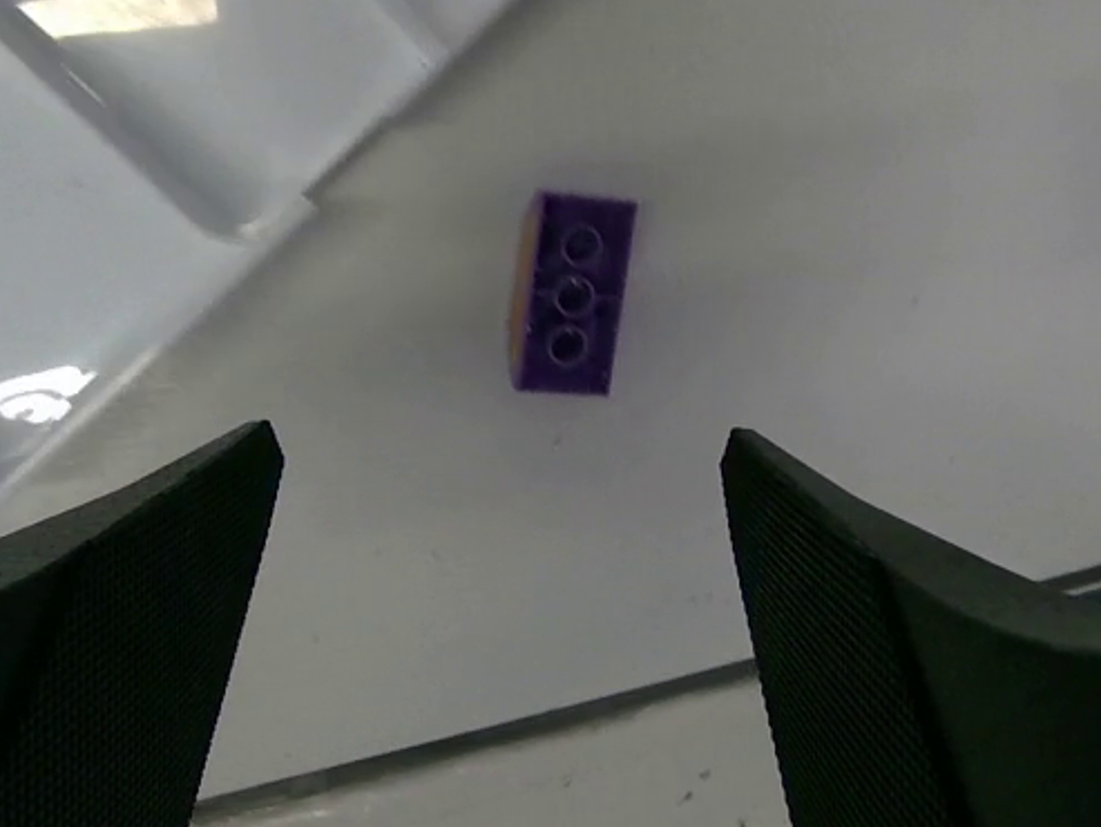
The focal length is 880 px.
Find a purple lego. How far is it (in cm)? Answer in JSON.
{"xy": [575, 246], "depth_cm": 27.5}
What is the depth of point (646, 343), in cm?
30.9
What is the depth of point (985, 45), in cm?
31.2
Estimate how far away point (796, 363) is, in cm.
32.6
